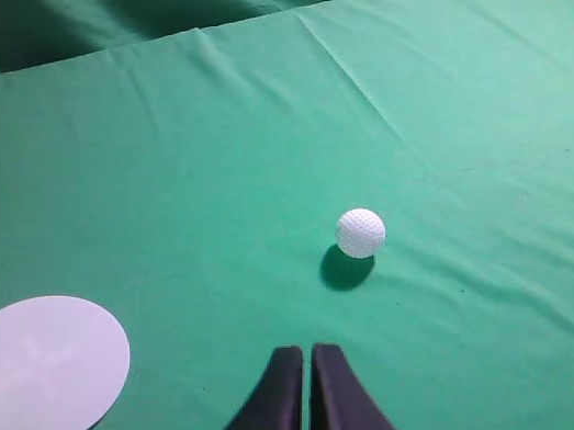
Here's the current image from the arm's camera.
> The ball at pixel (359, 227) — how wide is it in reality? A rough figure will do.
The width across the ball at pixel (359, 227) works out to 4 centimetres.
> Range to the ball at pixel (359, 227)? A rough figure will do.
Relative to the camera, the ball at pixel (359, 227) sits at a depth of 42 centimetres.
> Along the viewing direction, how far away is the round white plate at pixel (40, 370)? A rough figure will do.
In camera coordinates, the round white plate at pixel (40, 370) has a depth of 38 centimetres.
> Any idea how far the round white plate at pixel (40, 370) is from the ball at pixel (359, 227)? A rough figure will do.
The distance from the round white plate at pixel (40, 370) to the ball at pixel (359, 227) is 25 centimetres.
